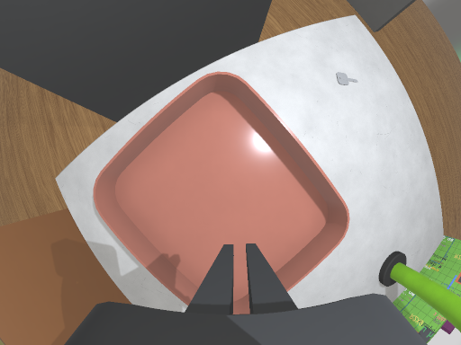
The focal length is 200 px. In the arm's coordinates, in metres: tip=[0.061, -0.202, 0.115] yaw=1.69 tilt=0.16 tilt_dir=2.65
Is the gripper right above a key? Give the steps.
Key: pixel (344, 79)
Spot straight below the gripper: (227, 203)
Error right in the image: about 0.237 m
Error up in the image: about 0.219 m
Image right, in the arm's axes = (cos(yaw), sin(yaw)) = (cos(1.69), sin(1.69)) = (-0.119, 0.993)
Image up, in the arm's axes = (-sin(yaw), cos(yaw)) = (-0.993, -0.119)
Move = error right * image right + error up * image up = 0.237 * (-0.119, 0.993) + 0.219 * (-0.993, -0.119) = (-0.246, 0.209) m
New position = tip + move = (0.061, -0.202) + (-0.246, 0.209) = (-0.185, 0.007) m
Length of the move = sqrt((-0.246)^2 + 0.209^2) = 0.323 m
Lined up (within 0.02 m)? 0.323 >= 0.02, so no
